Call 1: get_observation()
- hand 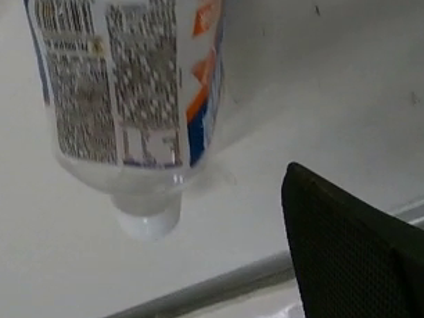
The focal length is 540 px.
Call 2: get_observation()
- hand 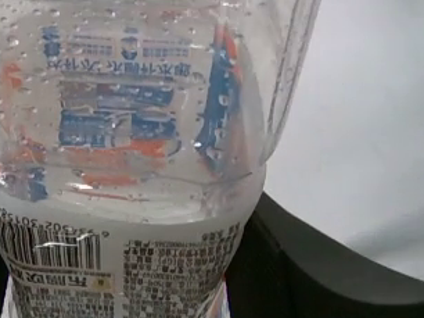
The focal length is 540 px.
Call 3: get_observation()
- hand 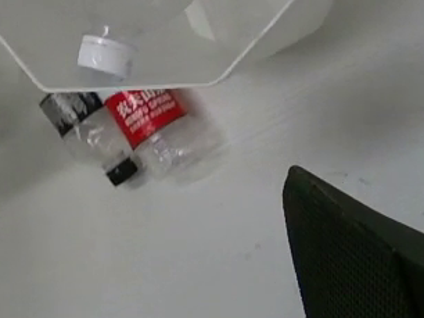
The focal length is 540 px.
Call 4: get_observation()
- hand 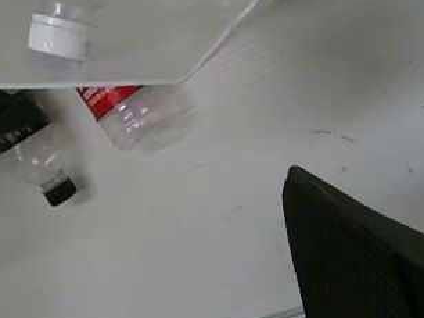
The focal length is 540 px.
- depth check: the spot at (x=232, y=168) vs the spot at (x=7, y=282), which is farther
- the spot at (x=7, y=282)
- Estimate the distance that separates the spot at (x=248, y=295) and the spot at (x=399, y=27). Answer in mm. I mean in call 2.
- 328 mm
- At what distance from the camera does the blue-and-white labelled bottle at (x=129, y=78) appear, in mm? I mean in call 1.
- 171 mm
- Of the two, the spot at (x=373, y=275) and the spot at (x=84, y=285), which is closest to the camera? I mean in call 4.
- the spot at (x=373, y=275)
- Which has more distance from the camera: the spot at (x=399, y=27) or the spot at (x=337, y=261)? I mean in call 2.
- the spot at (x=399, y=27)
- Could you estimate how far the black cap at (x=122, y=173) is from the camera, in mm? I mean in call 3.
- 530 mm
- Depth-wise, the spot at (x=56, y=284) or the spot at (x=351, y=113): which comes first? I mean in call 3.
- the spot at (x=351, y=113)
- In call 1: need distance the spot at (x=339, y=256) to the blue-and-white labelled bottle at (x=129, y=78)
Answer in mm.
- 90 mm
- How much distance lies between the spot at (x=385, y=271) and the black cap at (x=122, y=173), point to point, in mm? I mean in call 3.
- 453 mm
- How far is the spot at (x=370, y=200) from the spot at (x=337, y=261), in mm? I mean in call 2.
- 377 mm
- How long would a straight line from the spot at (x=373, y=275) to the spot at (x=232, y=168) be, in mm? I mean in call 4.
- 405 mm
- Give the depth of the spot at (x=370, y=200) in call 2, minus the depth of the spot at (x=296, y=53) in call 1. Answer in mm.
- 222 mm
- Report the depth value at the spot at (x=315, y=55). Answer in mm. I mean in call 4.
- 456 mm
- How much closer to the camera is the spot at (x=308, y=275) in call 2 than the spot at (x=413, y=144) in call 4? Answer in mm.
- 380 mm
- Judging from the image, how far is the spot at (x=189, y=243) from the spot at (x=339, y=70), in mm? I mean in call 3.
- 220 mm
